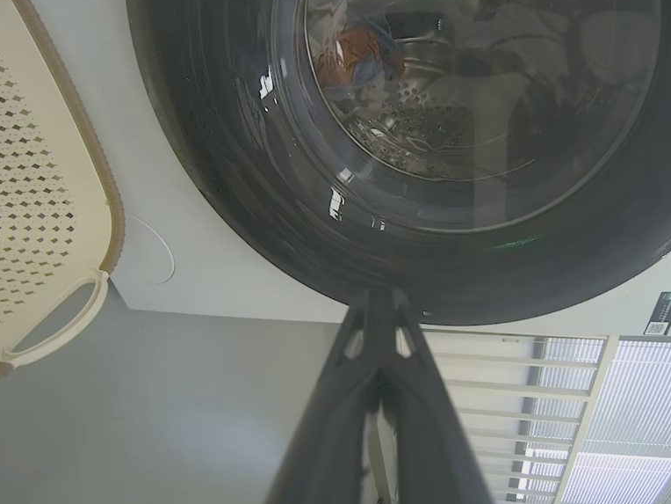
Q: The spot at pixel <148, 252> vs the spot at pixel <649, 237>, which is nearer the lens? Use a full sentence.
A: Looking at the spot at pixel <148, 252> and the spot at pixel <649, 237>, the camera sits closer to the spot at pixel <649, 237>.
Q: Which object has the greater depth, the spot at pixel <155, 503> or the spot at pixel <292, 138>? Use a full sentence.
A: Of the spot at pixel <155, 503> and the spot at pixel <292, 138>, the one with the larger depth is the spot at pixel <155, 503>.
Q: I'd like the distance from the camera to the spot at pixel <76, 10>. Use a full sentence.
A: From the lens, the spot at pixel <76, 10> is about 0.362 metres away.
